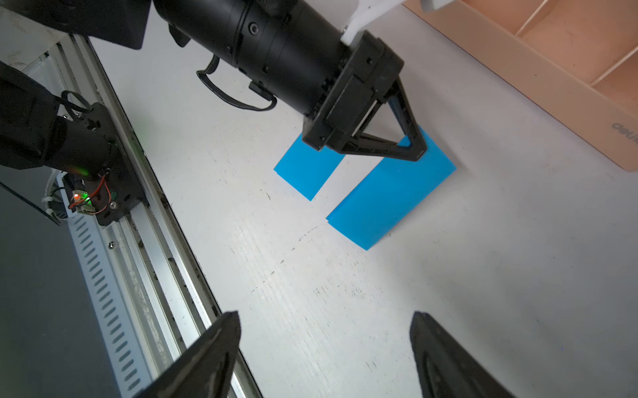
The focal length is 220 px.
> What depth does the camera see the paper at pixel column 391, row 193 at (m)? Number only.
0.213
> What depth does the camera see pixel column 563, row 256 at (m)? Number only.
0.214
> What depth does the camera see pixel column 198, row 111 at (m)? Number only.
0.337
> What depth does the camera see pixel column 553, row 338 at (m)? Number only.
0.201
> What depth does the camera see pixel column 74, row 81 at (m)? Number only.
0.411
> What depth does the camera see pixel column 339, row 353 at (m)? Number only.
0.228
